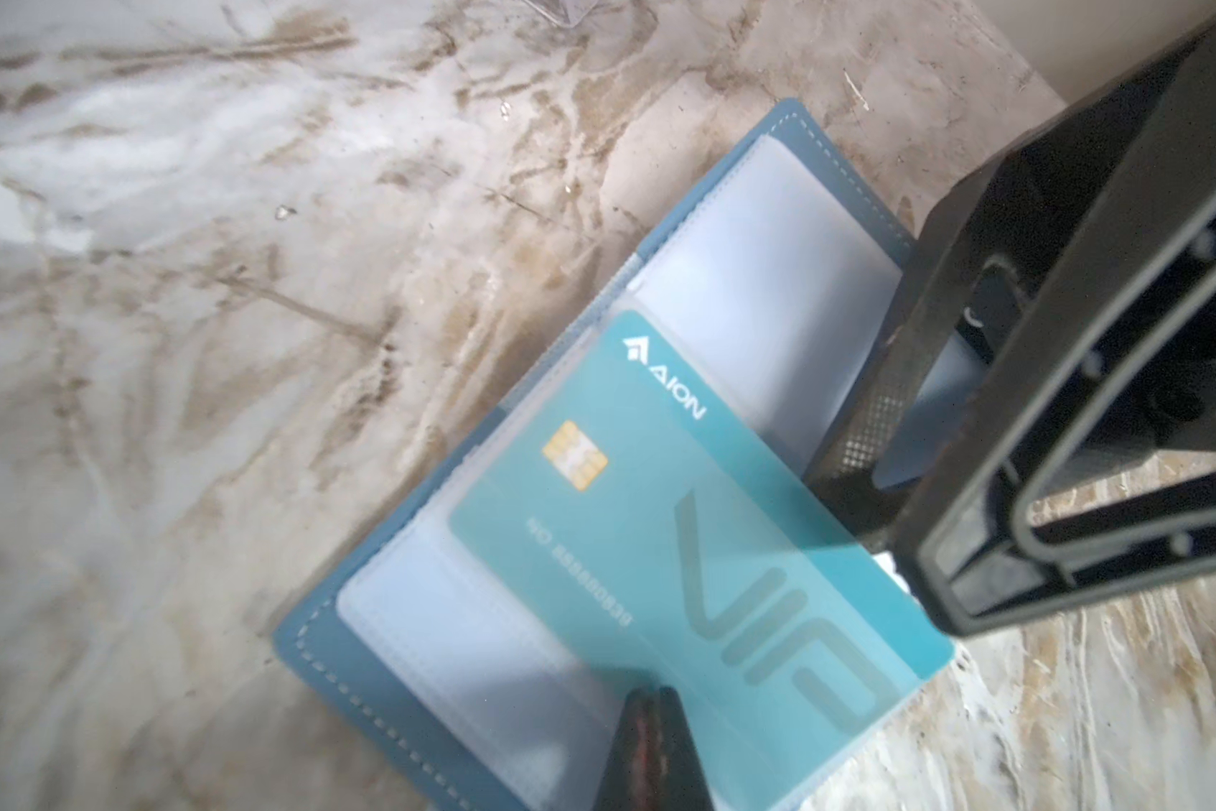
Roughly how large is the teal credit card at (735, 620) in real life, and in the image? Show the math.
True size ≈ 9.1 cm
Edge pixels: (536, 412), (850, 741)
Apparent size = √((850 − 536)² + (741 − 412)²) = 455 px
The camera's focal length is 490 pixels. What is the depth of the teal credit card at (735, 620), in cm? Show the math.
Depth = focal length × true size / apparent size = 490 × 9.1 / 455 = 9.8 cm
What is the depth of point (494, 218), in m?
0.127
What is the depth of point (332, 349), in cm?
10.6
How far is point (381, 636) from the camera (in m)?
0.089
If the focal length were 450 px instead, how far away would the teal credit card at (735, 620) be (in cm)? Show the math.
Depth = focal length × true size / apparent size = 450 × 9.1 / 455 = 9.0 cm
